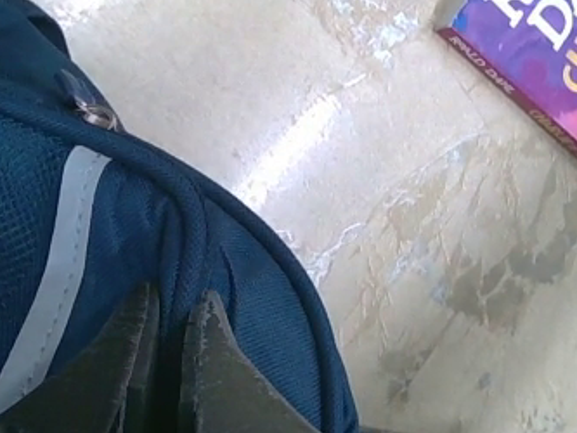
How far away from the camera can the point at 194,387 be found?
0.089 meters

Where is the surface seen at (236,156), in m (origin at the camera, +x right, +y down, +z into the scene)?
(-0.023, -0.026, 0.293)

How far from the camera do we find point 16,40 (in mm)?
205

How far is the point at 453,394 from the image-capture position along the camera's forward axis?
1.139ft

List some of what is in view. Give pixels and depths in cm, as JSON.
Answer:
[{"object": "grey reflective strip", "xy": [51, 271], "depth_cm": 15.5}]

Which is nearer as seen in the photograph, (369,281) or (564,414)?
(369,281)

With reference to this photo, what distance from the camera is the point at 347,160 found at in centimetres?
31.6

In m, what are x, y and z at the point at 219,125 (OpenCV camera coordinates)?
(-0.030, -0.039, 0.289)

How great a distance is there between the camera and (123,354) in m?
0.103

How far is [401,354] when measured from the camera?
334mm

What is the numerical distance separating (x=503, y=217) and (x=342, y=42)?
0.123 meters

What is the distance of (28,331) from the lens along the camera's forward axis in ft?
0.499

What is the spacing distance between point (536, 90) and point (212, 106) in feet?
0.533

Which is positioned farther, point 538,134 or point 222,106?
point 538,134

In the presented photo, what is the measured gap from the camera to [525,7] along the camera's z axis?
332 mm

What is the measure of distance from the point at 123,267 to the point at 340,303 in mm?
176

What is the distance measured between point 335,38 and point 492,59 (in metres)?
0.078

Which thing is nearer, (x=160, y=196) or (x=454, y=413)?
(x=160, y=196)
